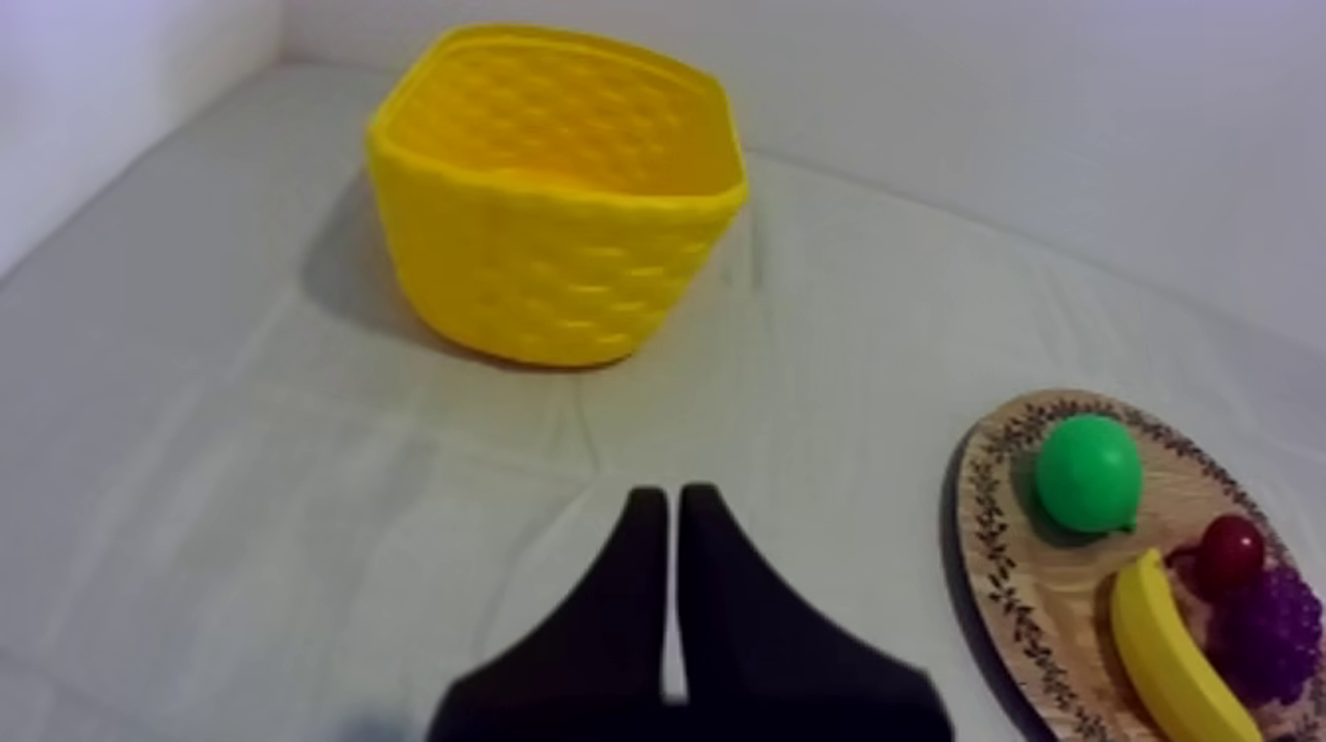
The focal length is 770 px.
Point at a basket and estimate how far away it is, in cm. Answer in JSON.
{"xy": [551, 196], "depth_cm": 32.1}
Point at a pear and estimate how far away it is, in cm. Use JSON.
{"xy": [1088, 474], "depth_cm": 37.3}
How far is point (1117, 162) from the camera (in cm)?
63.8
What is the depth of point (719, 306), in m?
0.498
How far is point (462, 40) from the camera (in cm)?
45.3
